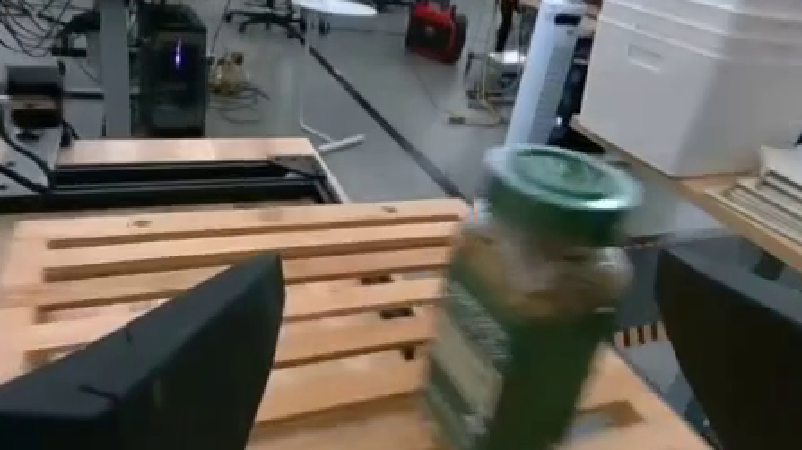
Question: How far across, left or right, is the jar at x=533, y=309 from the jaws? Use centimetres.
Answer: Right by 2.4 cm.

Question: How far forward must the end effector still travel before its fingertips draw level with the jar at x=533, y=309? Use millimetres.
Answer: Around 50 mm.

